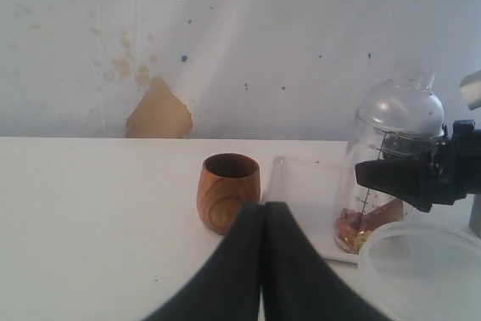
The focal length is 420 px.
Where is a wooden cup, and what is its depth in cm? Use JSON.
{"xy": [230, 192], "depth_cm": 39.6}
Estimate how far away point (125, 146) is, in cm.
59.2
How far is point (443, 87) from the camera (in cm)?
69.6
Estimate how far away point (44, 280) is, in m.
0.34
